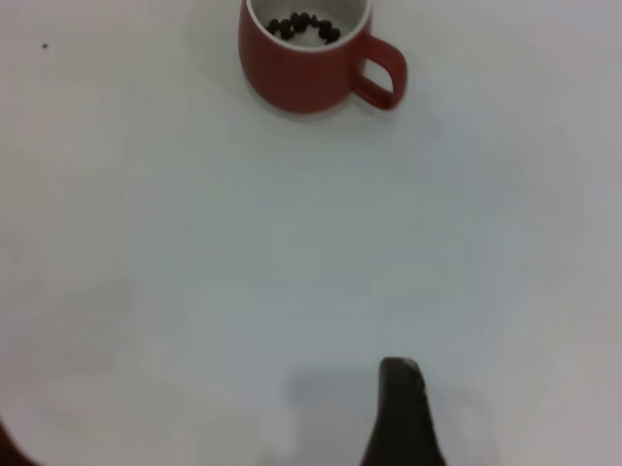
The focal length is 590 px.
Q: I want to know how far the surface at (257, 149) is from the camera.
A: around 44.2 cm
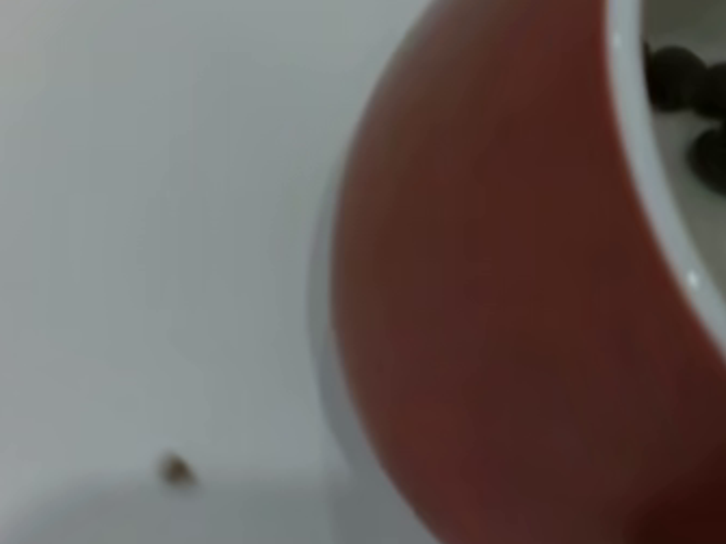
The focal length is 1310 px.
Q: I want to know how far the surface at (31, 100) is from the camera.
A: around 17.9 cm
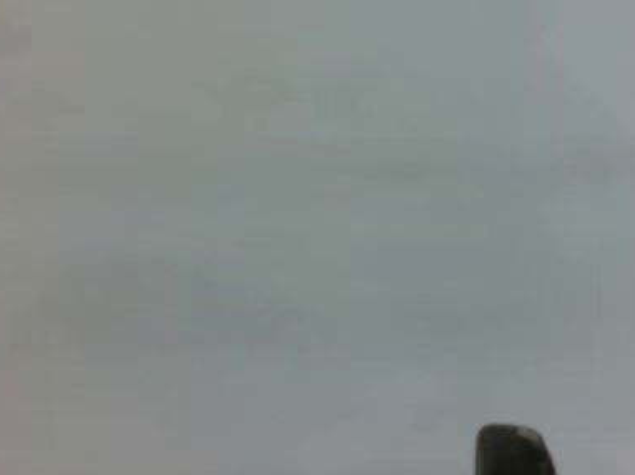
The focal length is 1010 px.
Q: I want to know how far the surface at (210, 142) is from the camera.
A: around 55.9 cm
